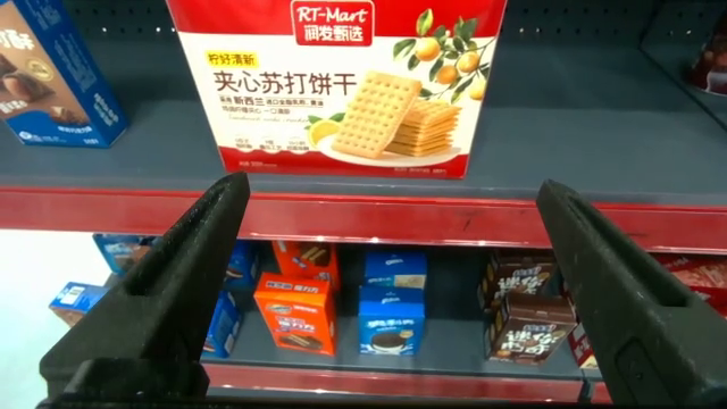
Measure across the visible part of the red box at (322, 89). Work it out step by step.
Actual size ≈ 22.5 cm
Edges: (198, 89), (485, 89)
Size in the image = 485 - 198 = 287 px
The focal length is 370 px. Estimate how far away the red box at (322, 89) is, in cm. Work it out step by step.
Depth = focal length * actual size / size in the image = 370 * 22.5 / 287 = 29.0 cm
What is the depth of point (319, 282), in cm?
56.9
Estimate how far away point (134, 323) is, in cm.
7.3
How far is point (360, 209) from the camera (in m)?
0.33
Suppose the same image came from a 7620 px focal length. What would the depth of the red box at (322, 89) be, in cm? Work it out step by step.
Depth = focal length * actual size / size in the image = 7620 * 22.5 / 287 = 597.4 cm
